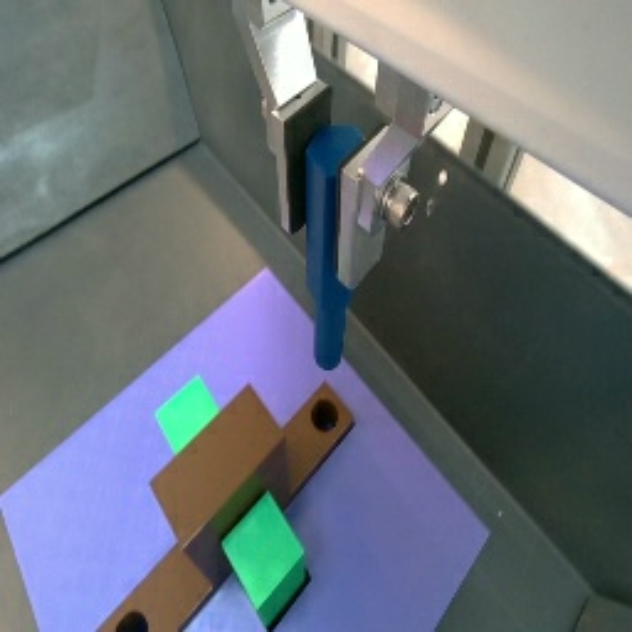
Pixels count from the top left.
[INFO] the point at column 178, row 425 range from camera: 21.9 centimetres
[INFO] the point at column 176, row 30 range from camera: 48.2 centimetres
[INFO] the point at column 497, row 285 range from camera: 27.4 centimetres
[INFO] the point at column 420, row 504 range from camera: 25.3 centimetres
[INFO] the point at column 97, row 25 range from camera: 45.4 centimetres
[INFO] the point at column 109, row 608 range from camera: 22.5 centimetres
